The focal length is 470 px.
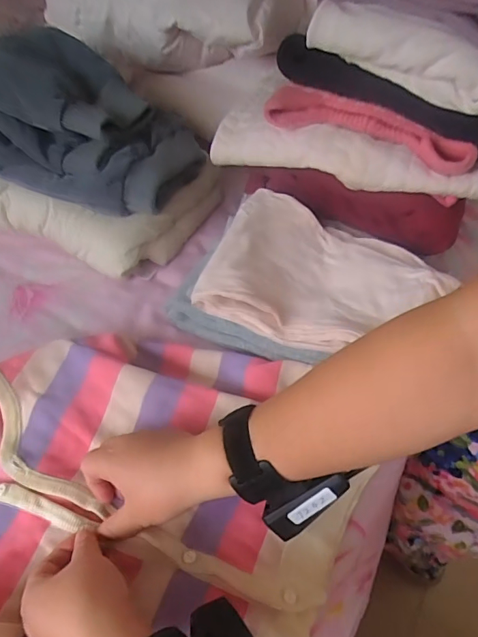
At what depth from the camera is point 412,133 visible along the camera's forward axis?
1.651ft

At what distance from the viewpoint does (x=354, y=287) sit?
19.34 inches

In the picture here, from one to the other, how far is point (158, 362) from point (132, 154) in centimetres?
22.7

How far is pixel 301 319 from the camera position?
0.456 metres

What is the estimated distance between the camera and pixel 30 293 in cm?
56.3

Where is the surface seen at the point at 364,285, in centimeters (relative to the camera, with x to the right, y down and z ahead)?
(12.9, -3.1, 49.1)

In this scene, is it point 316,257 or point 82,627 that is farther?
point 316,257

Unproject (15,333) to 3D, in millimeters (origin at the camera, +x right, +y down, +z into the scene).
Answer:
(-247, 18, 517)

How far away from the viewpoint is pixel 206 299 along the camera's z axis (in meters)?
0.452

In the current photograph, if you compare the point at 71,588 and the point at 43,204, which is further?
the point at 43,204

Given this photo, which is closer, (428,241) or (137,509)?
(137,509)

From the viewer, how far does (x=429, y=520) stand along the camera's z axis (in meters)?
0.570

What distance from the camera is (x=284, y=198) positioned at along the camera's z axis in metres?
0.535

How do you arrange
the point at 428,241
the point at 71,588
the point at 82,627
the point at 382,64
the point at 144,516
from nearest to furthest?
the point at 82,627
the point at 71,588
the point at 144,516
the point at 382,64
the point at 428,241

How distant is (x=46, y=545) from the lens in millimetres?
363

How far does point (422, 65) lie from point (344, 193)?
0.138m

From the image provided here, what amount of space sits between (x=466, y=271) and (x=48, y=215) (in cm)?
58.1

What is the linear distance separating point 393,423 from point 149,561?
22.0cm

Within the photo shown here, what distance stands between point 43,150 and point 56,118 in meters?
0.045

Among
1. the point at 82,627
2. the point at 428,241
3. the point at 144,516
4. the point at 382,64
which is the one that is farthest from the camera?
the point at 428,241

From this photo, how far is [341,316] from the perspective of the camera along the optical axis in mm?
465

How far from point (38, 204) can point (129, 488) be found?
0.371 meters

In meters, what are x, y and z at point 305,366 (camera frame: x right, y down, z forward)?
(0.066, 0.049, 0.460)
